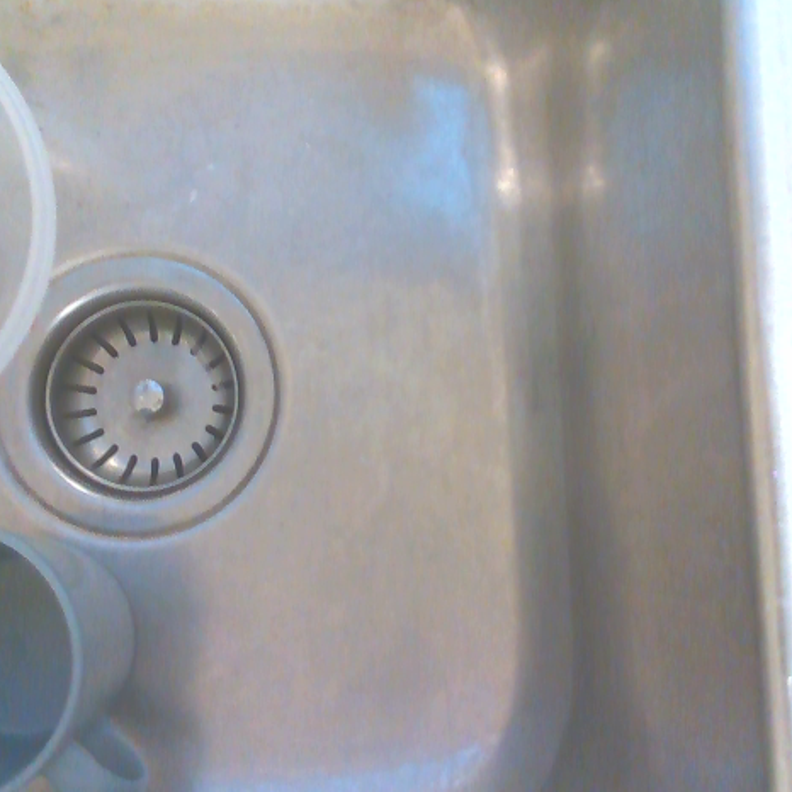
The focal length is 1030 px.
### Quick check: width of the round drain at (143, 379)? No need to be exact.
8 cm

